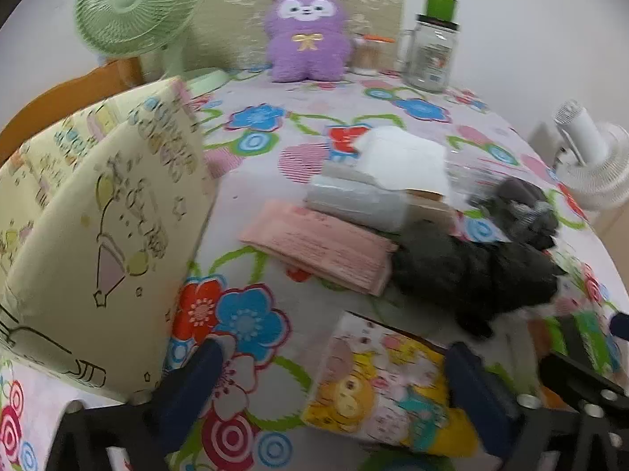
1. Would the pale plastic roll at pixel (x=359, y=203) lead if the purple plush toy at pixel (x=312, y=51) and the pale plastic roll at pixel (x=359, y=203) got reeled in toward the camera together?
yes
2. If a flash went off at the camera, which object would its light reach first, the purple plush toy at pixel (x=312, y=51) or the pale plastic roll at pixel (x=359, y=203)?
the pale plastic roll
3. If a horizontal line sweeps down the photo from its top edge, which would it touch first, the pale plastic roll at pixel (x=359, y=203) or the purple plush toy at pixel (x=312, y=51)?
the purple plush toy
